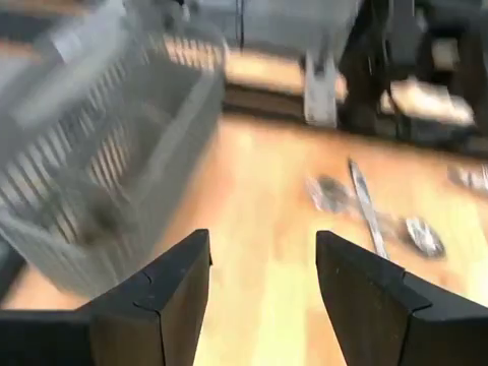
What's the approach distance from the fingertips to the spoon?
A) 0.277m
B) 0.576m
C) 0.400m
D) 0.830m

A) 0.277m

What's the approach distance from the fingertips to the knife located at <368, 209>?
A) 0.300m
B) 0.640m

A) 0.300m

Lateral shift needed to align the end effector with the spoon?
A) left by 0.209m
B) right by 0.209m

B) right by 0.209m

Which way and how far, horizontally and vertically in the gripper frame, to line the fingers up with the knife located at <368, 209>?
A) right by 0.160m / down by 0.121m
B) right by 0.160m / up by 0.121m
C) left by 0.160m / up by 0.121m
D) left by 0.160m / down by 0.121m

A) right by 0.160m / down by 0.121m

